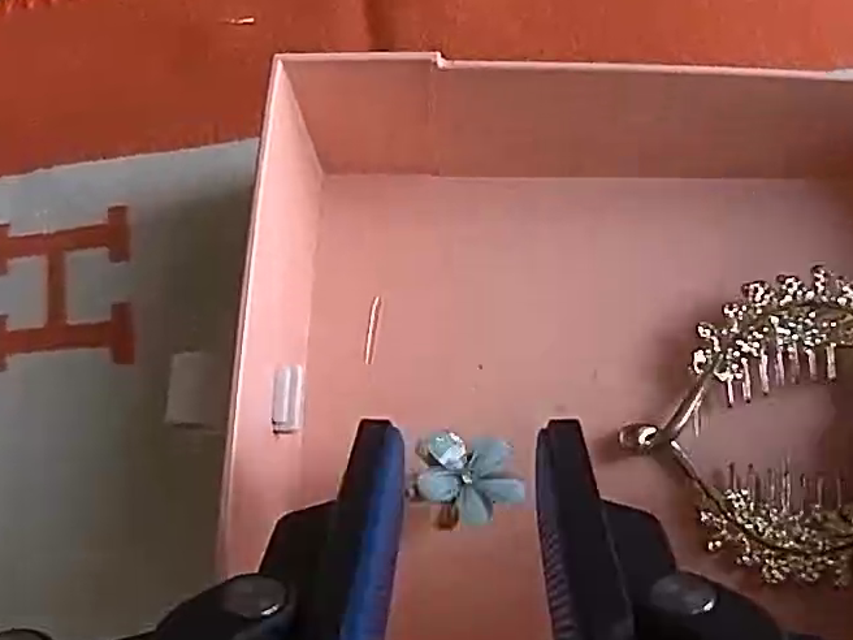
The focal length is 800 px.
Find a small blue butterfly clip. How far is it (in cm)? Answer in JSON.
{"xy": [467, 478], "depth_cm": 17.1}
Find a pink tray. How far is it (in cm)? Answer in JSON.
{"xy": [540, 232], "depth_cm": 19.7}
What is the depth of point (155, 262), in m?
0.198
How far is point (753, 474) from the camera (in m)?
0.170
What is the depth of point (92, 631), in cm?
15.7
